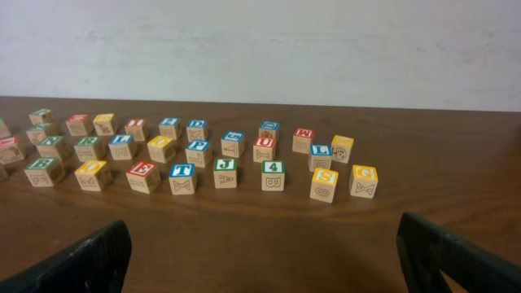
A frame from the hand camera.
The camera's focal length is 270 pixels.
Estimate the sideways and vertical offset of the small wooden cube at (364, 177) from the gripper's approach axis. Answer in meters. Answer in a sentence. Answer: In the gripper's own frame, pointing the fingers straight at the small wooden cube at (364, 177) calls for a shift of 0.135 m right and 0.107 m down.
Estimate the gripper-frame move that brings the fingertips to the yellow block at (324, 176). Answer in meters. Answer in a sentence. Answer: In the end effector's own frame, reaching the yellow block at (324, 176) takes a move of 0.084 m right, 0.106 m down and 0.222 m forward.
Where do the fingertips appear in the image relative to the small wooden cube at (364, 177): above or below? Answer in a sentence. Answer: In the image, the fingertips are below the small wooden cube at (364, 177).
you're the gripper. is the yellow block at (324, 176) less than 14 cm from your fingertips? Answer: No.
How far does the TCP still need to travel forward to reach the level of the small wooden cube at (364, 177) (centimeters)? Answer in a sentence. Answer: In the pointing direction, the distance still to close between the jaws and the small wooden cube at (364, 177) is 21.9 cm.
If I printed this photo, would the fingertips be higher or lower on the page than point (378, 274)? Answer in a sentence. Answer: The fingertips are higher in the photo.
